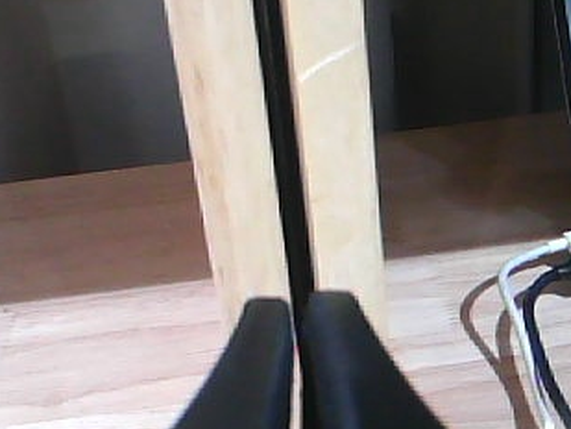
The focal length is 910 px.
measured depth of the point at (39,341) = 41 cm
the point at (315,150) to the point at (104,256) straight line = 27 cm
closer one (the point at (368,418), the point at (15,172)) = the point at (368,418)
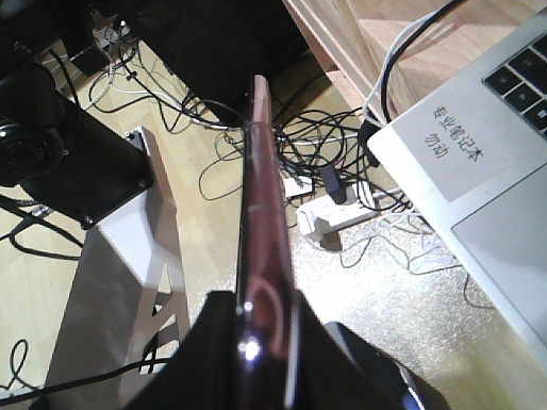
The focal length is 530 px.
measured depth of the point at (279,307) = 10 cm
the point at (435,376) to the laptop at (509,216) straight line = 82 cm
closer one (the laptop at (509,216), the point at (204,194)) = the laptop at (509,216)
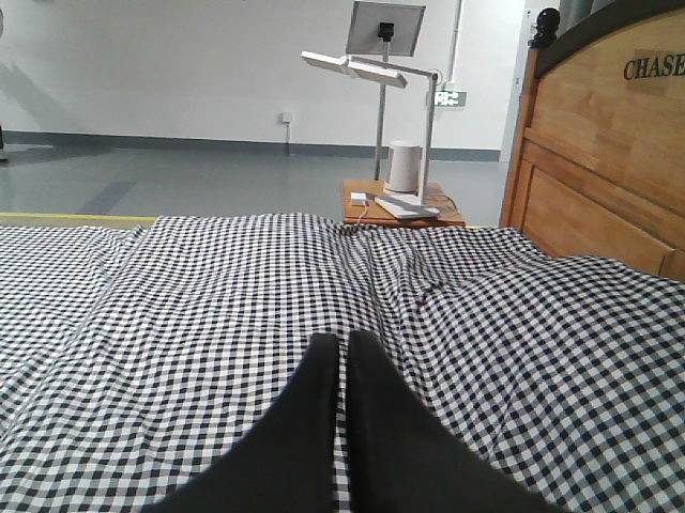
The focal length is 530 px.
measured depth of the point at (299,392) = 9 cm
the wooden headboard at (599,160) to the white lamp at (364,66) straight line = 67 cm
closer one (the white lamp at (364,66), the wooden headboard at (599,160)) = the wooden headboard
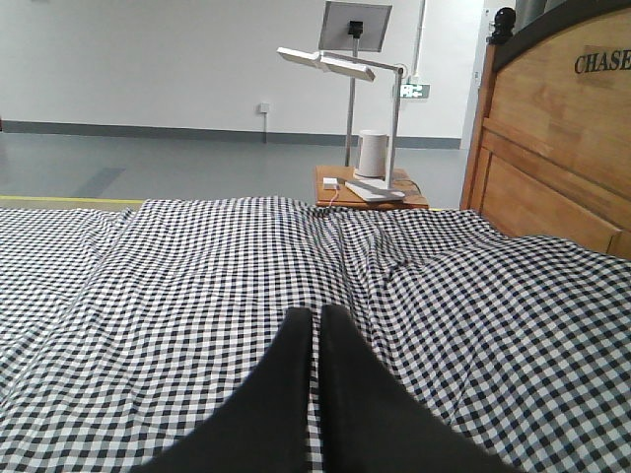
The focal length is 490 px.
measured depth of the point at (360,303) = 97 cm
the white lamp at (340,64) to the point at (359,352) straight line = 143 cm
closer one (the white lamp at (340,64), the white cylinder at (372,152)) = the white lamp
